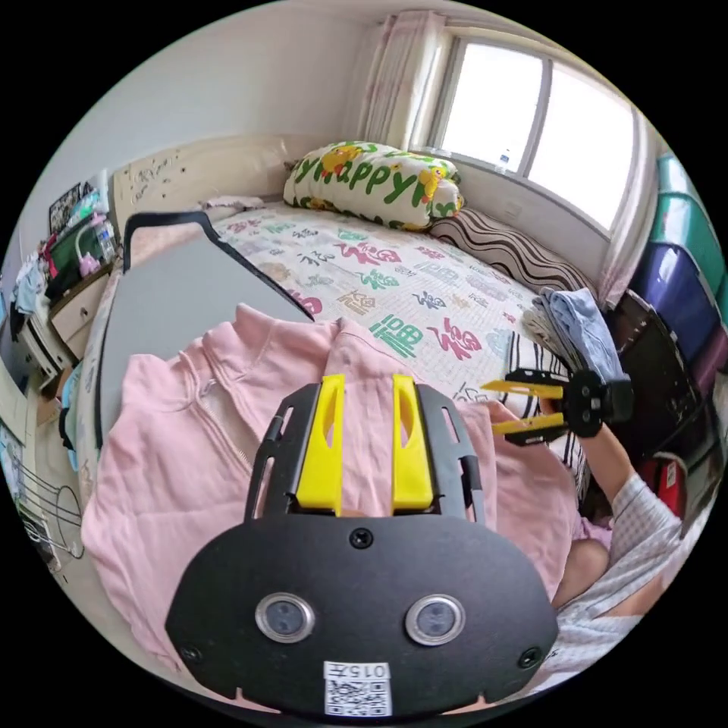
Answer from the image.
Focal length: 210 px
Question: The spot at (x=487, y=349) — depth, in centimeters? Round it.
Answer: Approx. 43 cm

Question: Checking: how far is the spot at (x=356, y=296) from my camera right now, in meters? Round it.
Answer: Approx. 0.47 m

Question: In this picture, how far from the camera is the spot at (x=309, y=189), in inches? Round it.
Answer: Approx. 38 in

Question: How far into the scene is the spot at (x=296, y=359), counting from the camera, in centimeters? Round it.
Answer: Approx. 30 cm

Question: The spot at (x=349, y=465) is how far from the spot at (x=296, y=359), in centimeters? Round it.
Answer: Approx. 17 cm

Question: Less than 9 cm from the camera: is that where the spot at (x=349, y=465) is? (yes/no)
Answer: No

